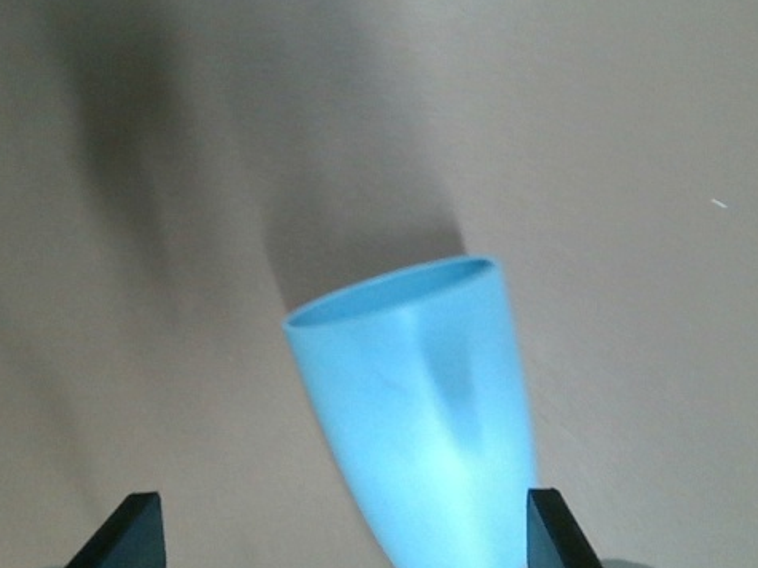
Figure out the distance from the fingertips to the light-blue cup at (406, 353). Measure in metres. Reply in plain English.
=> The distance separating the light-blue cup from the fingertips is 0.052 m.
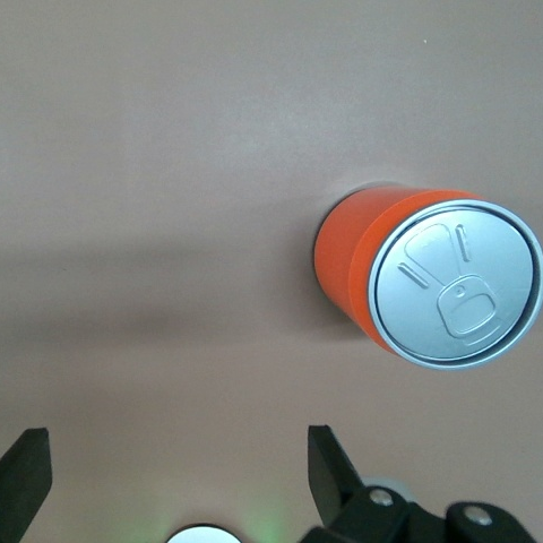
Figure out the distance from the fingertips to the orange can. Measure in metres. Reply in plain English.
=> The distance separating the orange can from the fingertips is 0.335 m.
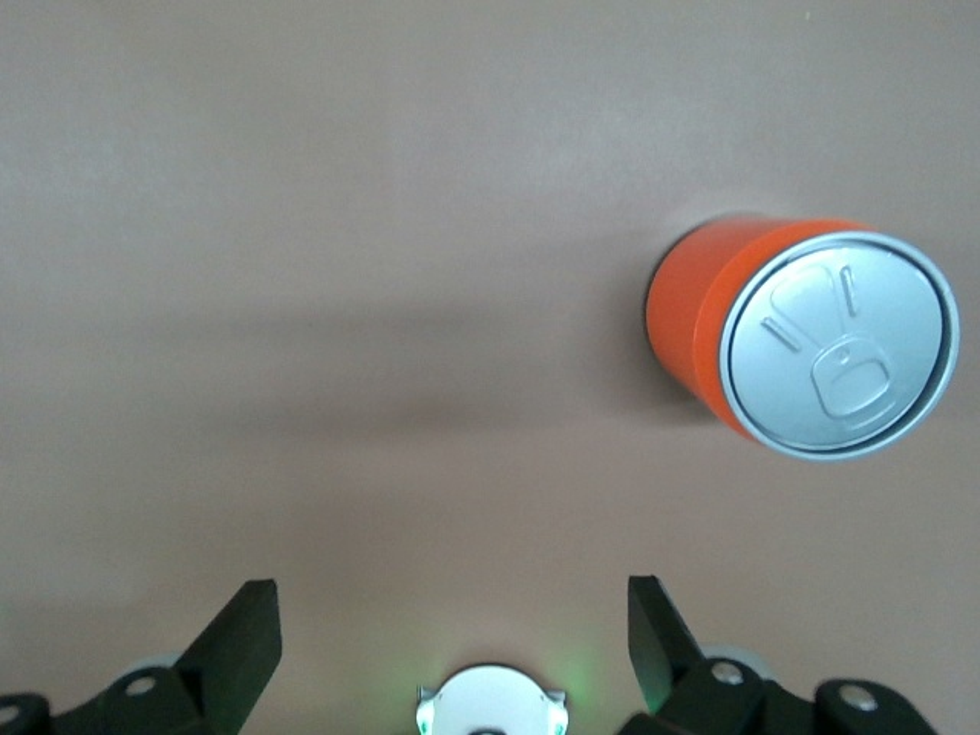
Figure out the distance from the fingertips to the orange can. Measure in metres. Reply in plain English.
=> The distance separating the orange can from the fingertips is 0.350 m.
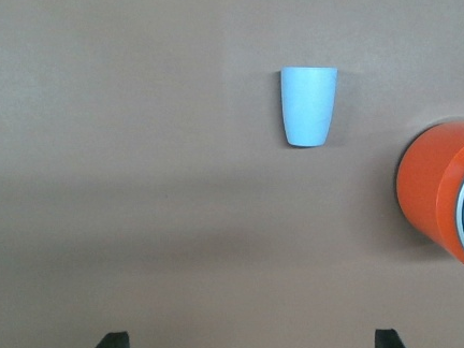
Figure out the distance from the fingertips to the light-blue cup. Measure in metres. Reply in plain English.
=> The distance separating the light-blue cup from the fingertips is 0.427 m.
